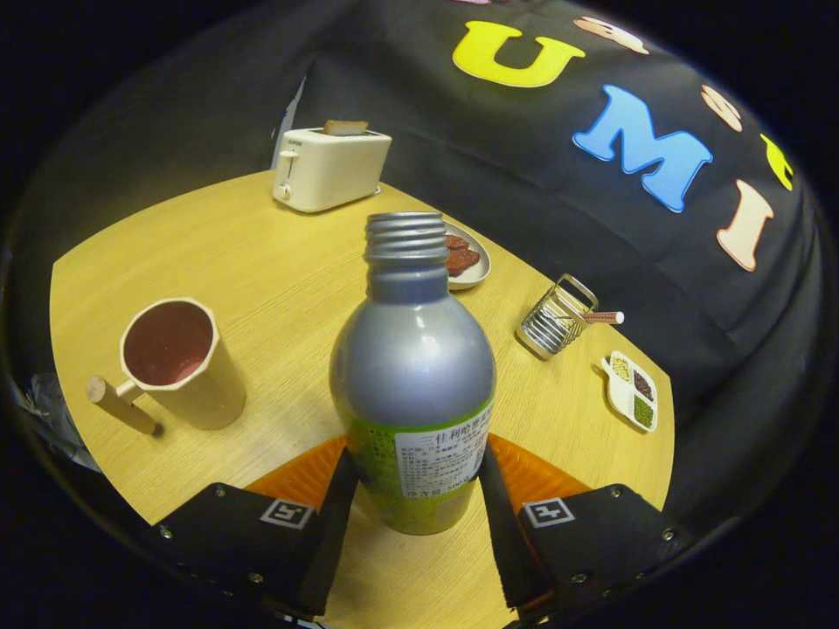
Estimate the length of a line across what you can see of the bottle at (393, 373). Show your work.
True size ≈ 5.5 cm
Edges: (330, 373), (495, 373)
Size in pixels = 495 - 330 = 165 px
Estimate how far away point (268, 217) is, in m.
0.43
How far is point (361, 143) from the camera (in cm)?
39.9
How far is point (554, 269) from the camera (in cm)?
67.6
